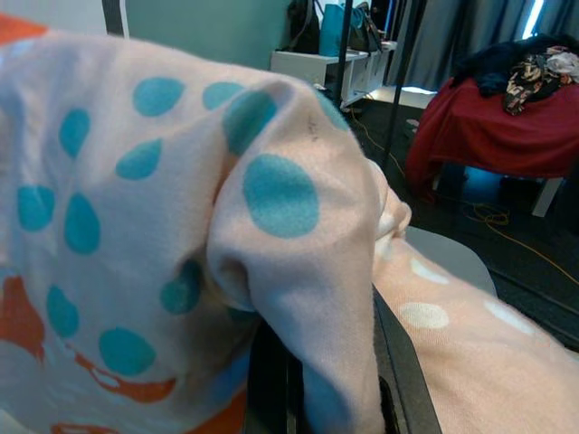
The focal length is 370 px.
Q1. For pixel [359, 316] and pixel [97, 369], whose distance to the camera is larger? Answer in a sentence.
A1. The more distant is pixel [97, 369].

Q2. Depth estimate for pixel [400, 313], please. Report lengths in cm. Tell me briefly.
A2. Estimated at 11.3 cm.

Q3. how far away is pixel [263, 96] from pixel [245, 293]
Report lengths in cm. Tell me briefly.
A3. Best guess: 3.5 cm.

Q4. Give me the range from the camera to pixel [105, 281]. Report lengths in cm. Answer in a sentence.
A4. The camera is 7.3 cm from pixel [105, 281].

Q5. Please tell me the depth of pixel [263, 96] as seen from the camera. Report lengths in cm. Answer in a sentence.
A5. It's roughly 6.5 cm from the lens.

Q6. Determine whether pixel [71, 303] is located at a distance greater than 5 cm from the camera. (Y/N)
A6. Y

